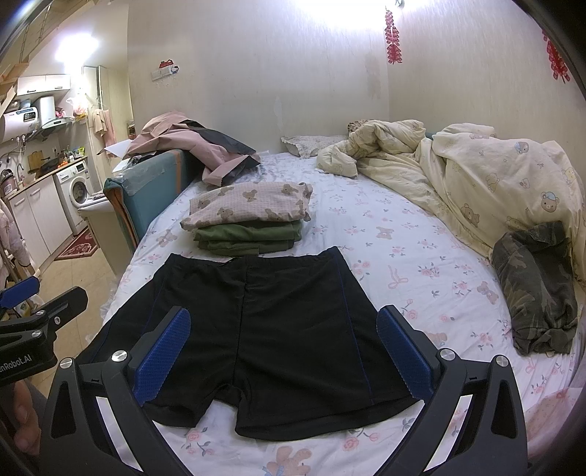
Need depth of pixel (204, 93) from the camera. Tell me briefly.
128.0 cm from the camera.
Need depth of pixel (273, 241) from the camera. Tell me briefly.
52.3 cm from the camera.
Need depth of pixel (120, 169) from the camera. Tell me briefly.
86.3 cm from the camera.
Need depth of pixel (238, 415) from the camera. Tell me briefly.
21.0 cm from the camera.
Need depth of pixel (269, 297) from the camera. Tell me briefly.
38.9 cm from the camera.
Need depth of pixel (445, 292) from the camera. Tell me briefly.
34.6 cm from the camera.
